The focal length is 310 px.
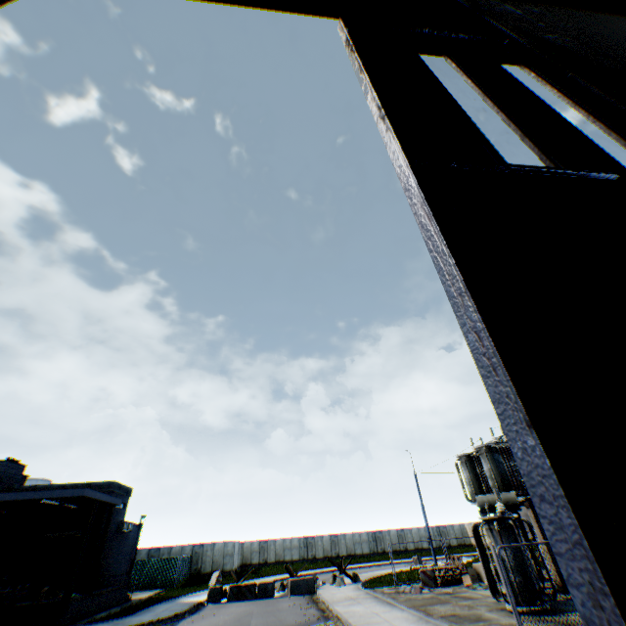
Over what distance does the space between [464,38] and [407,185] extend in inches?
247

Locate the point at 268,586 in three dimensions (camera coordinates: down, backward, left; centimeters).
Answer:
(1849, -2117, 301)

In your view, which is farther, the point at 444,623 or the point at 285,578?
the point at 285,578

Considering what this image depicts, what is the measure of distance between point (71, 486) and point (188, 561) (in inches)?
813

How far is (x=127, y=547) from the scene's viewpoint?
24.9m

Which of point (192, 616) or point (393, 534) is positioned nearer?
point (192, 616)

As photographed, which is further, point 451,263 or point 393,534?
point 393,534

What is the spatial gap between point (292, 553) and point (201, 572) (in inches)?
659

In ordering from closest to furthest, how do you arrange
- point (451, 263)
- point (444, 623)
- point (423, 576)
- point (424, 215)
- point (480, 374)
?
point (480, 374) < point (451, 263) < point (424, 215) < point (444, 623) < point (423, 576)

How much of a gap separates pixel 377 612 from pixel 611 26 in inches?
764

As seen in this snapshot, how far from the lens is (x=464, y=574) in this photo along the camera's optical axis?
17875mm

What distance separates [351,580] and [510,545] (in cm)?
2048

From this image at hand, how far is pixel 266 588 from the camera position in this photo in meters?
21.1

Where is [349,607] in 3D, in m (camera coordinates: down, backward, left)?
(13.62, -14.46, -1.69)

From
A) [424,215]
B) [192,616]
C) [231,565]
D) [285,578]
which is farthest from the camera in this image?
[231,565]

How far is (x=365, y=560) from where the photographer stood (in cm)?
4116

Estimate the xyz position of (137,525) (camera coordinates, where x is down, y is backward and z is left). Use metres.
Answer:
(18.08, -26.59, 14.92)

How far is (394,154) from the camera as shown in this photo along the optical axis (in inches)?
132

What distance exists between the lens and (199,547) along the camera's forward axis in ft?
122

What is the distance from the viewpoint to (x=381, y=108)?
12.3 ft

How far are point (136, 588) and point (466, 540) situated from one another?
48.0 metres

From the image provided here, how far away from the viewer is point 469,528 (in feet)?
168

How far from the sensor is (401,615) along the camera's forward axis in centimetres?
1230
